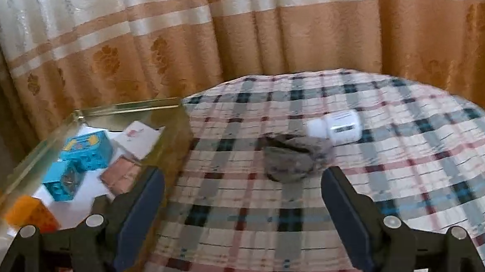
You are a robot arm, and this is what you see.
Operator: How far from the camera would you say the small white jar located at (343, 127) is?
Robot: roughly 241 mm
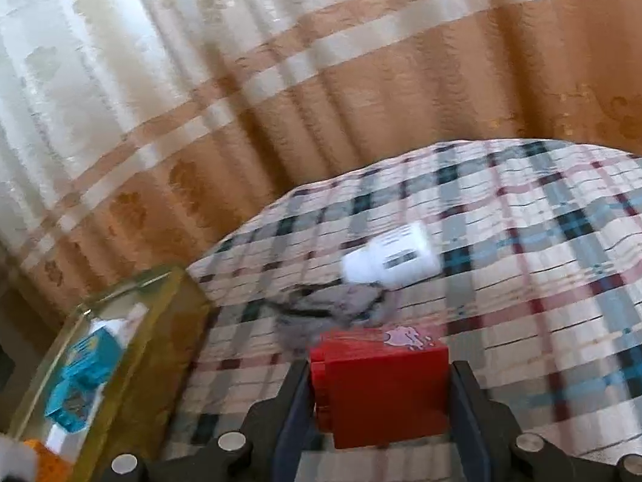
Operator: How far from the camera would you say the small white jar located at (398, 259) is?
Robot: roughly 213 mm
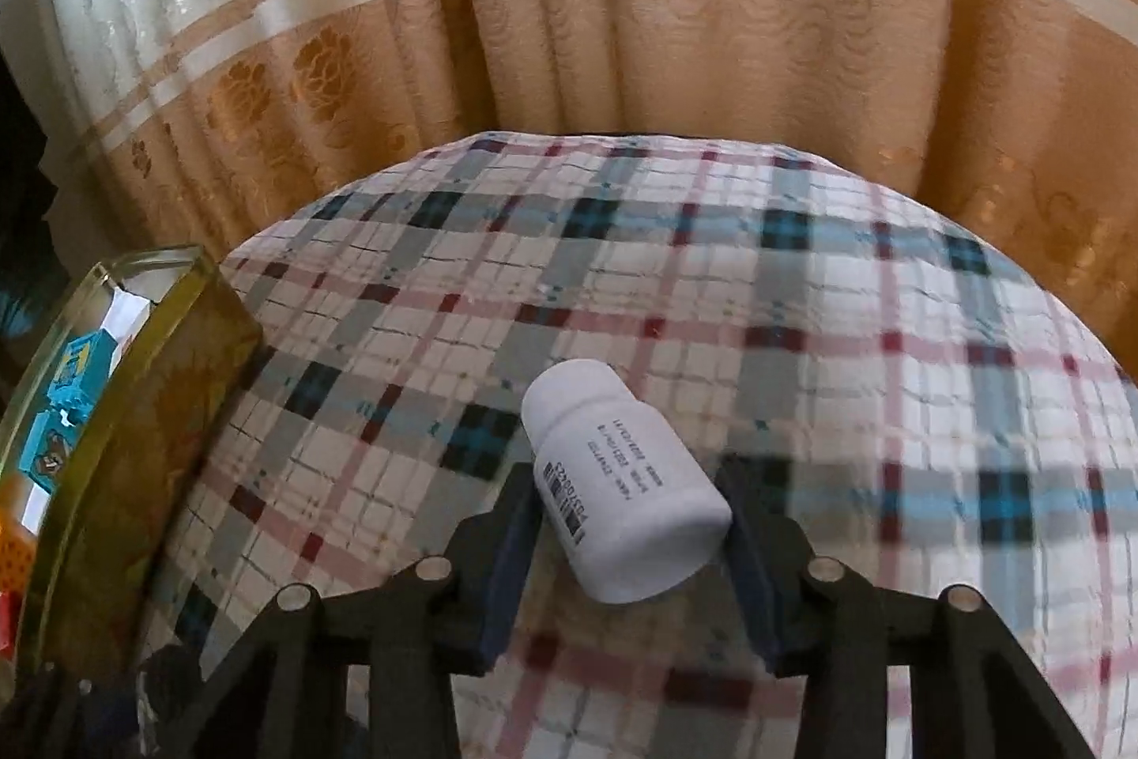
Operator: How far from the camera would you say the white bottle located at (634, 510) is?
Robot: roughly 86 mm
